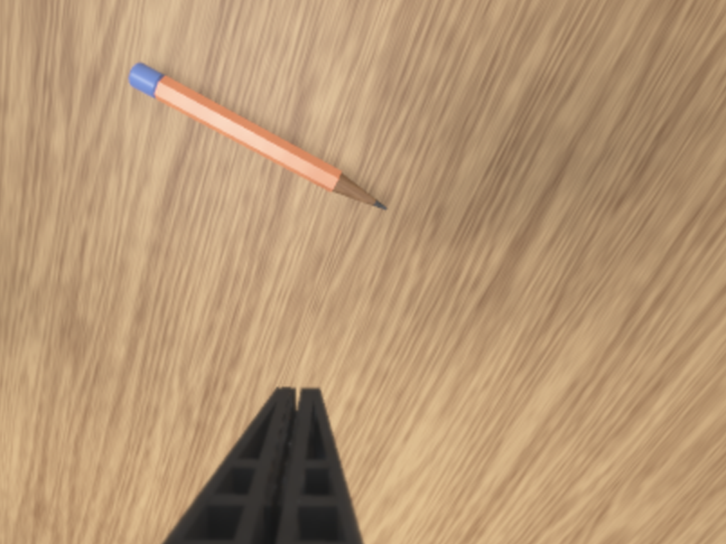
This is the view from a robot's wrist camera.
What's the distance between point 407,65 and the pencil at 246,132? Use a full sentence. distance from point 407,65 to the pencil at 246,132 is roughly 0.07 meters
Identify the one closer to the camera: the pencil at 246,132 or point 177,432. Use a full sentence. For the pencil at 246,132 versus point 177,432, closer to the camera is the pencil at 246,132.
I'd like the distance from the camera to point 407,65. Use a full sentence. The distance from the camera to point 407,65 comes out to 0.19 meters.
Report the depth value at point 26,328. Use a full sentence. Point 26,328 appears at a camera distance of 0.24 meters.
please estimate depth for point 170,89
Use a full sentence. Point 170,89 lies at roughly 0.19 meters from the camera.
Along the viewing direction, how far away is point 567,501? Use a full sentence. The distance between the lens and point 567,501 is 0.27 meters.
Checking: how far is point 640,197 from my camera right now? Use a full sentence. The camera is separated from point 640,197 by 0.21 meters.
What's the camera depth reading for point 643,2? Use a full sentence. In camera coordinates, point 643,2 has a depth of 0.18 meters.
